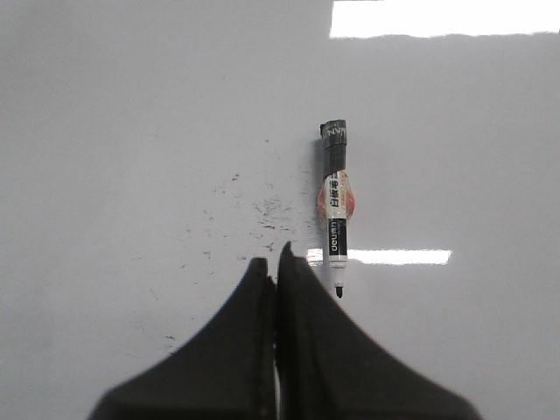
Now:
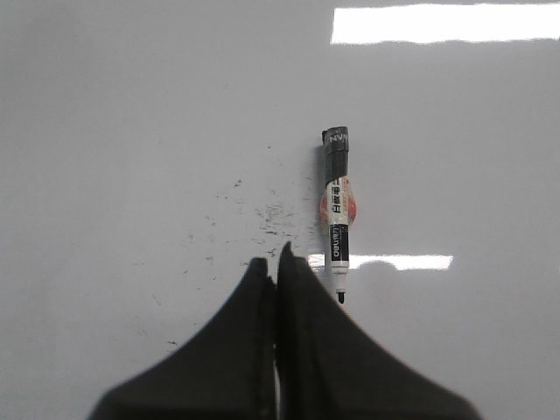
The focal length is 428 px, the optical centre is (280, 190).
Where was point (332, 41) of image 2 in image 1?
[331, 35]
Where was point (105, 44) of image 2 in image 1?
[102, 38]
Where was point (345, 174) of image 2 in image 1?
[343, 168]
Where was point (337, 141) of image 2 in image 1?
[335, 134]
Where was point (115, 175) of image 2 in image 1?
[113, 169]
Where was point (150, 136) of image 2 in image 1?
[148, 130]
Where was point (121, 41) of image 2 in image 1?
[118, 35]
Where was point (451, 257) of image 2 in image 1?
[449, 252]
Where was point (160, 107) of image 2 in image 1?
[158, 101]
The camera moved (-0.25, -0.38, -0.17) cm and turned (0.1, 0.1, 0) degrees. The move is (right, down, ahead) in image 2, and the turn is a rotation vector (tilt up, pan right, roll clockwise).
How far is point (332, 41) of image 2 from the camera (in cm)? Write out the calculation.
In image 1: (331, 35)
Lens distortion: small
Corrected for the turn = (331, 35) rotated by (-0.1, -0.1, 0) degrees = (330, 36)
Shift in y = 36 - 41 = -5 px, too small to triangulate
Depth ≈ 38.2 cm
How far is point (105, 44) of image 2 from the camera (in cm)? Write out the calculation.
In image 1: (102, 38)
Lens distortion: small
Corrected for the turn = (102, 38) rotated by (-0.1, -0.1, 0) degrees = (101, 39)
Shift in y = 39 - 44 = -5 px, too small to triangulate
Depth ≈ 38.8 cm
